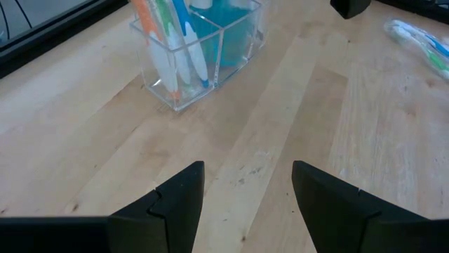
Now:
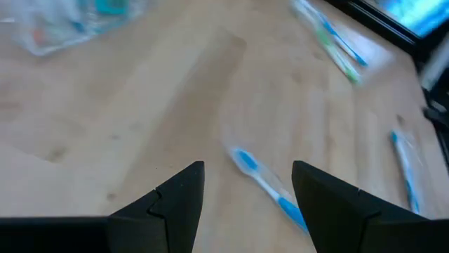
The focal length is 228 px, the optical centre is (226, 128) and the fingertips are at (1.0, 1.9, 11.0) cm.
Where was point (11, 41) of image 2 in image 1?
[159, 100]
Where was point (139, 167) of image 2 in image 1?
[265, 210]
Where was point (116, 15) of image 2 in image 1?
[231, 68]
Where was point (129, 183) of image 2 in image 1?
[257, 226]
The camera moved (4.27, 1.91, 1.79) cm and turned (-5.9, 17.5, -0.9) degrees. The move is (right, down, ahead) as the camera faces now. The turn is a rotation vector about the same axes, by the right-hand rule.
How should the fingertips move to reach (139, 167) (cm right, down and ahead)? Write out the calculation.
In image 1: (265, 210)
Lens distortion: small
Without the rotation = (265, 210) rotated by (5.9, -17.5, 0.9) degrees = (194, 184)
Disparity in x = 194 - 139 = 55 px
Pixels from centre = 194 - 226 = -32 px
Depth = (focal length * move right - pixels from centre * move ahead) / disparity = (228 * 4.27 - (-32) * 1.79) / 55 = (973.56 - (-57.28)) / 55 = 1030.84 / 55 = 18.7 cm
Right of the camera = (x - centre x) * depth / focal length = (139 - 226) * 18.7 / 228 = -7.1 cm
Down from the camera = (y - centre y) * depth / focal length = (167 - 128) * 18.7 / 228 = 3.2 cm
From the fingertips = (right, down, depth) - fingertips = (-7.1, 3.2, 18.7) - (1.0, 1.9, 11.0) = (-8.1, 1.3, 7.7) cm
Would closing now pinch that exact spot? no
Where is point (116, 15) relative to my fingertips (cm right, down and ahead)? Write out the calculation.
In image 1: (231, 68)
Lens distortion: small
Without the rotation = (231, 68) rotated by (5.9, -17.5, 0.9) degrees = (160, 38)
Disparity in x = 160 - 116 = 44 px
Pixels from centre = 160 - 226 = -66 px
Depth = (focal length * move right - pixels from centre * move ahead) / disparity = (228 * 4.27 - (-66) * 1.79) / 44 = (973.56 - (-118.14)) / 44 = 1091.7 / 44 = 24.8 cm
Right of the camera: about -12.1 cm
Down from the camera: about -12.4 cm
From the fingertips = (right, down, depth) - fingertips = (-12.1, -12.4, 24.8) - (1.0, 1.9, 11.0) = (-13.1, -14.3, 13.8) cm
Would closing now pinch that exact spot? no
